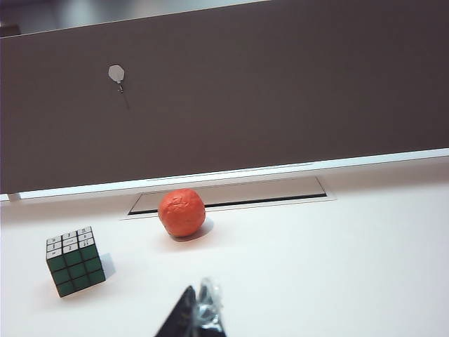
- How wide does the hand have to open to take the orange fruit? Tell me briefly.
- About 2.7 in across.
